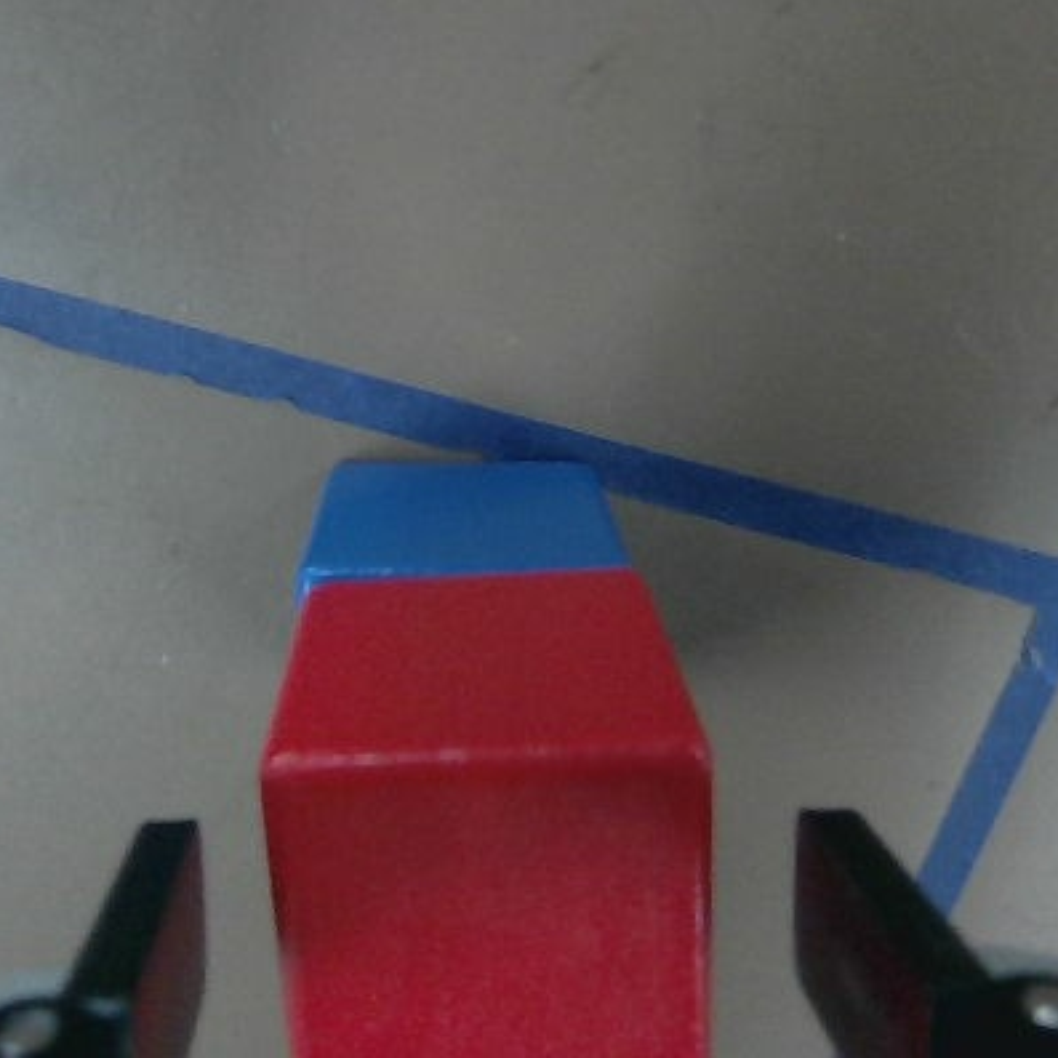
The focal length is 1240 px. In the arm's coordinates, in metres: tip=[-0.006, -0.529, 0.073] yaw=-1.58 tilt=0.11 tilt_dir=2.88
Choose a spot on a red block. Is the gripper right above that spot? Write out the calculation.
Red block: at (489, 763)
Spot straight below the gripper: (493, 864)
Offset right in the picture ≈ -0.001 m
Offset up in the picture ≈ 0.025 m
Picture right, in the arm's axes = (cos(yaw), sin(yaw)) = (cos(-1.58), sin(-1.58)) = (-0.009, -1.000)
Picture up, in the arm's axes = (-sin(yaw), cos(yaw)) = (1.000, -0.009)
Move = offset right × picture right + offset up × picture up = -0.001 × (-0.009, -1.000) + 0.025 × (1.000, -0.009) = (0.025, 0.001) m
Target = tip + move = (-0.006, -0.529) + (0.025, 0.001) = (0.019, -0.528) m
Distance to move = √(0.025² + 0.001²) = 0.025 m
Lined up (within 0.02 m)? 0.025 ≥ 0.02, so no
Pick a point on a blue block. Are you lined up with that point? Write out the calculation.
Blue block: at (393, 518)
Spot straight below the gripper: (493, 864)
Offset right in the picture ≈ -0.013 m
Offset up in the picture ≈ 0.033 m
Picture right, in the arm's axes = (cos(yaw), sin(yaw)) = (cos(-1.58), sin(-1.58)) = (-0.009, -1.000)
Picture up, in the arm's axes = (-sin(yaw), cos(yaw)) = (1.000, -0.009)
Move = offset right × picture right + offset up × picture up = -0.013 × (-0.009, -1.000) + 0.033 × (1.000, -0.009) = (0.033, 0.013) m
Target = tip + move = (-0.006, -0.529) + (0.033, 0.013) = (0.027, -0.516) m
Distance to move = √(0.033² + 0.013²) = 0.035 m
Lined up (within 0.02 m)? 0.035 ≥ 0.02, so no
